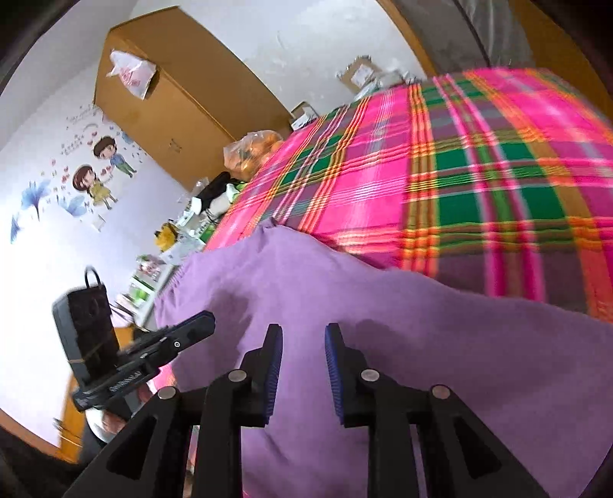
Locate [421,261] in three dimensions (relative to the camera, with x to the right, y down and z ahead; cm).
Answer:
(7.9, -0.5, 14.5)

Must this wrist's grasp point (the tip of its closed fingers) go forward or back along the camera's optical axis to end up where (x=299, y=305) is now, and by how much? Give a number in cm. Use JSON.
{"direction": "forward", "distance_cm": 5.7}

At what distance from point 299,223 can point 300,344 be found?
149mm

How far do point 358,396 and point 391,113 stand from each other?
0.408 metres

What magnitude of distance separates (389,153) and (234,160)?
87.6 centimetres

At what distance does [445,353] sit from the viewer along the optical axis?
0.100m

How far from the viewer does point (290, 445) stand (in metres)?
0.118

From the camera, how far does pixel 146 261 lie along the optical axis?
4.139 feet

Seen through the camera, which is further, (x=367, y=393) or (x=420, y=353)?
(x=420, y=353)

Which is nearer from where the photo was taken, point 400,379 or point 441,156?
point 400,379

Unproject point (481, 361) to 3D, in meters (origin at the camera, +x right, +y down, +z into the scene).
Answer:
(0.087, 0.045, 0.085)

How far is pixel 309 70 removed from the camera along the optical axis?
3.378 ft

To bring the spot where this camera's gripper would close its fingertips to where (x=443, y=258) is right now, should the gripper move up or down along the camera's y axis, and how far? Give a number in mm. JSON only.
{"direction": "up", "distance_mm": 44}

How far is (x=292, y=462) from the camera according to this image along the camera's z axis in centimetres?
11.0

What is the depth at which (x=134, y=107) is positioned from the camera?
2.588 feet

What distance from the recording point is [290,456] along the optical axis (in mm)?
113

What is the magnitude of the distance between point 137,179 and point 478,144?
2.071m

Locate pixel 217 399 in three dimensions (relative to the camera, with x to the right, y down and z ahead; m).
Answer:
(-0.028, 0.041, 0.063)

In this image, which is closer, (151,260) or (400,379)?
(400,379)

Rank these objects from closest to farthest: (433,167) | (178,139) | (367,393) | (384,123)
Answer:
(367,393) → (433,167) → (384,123) → (178,139)

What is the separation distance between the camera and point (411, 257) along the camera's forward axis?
15.2 cm

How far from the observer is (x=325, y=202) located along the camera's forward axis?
0.259 meters

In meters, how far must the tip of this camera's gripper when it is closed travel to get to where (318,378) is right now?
0.036

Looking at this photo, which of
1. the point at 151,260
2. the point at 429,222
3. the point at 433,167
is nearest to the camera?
the point at 429,222

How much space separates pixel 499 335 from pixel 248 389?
119 mm

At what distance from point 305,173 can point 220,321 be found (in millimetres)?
248

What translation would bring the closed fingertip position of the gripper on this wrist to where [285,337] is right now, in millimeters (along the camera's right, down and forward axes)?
(-16, 16, 47)
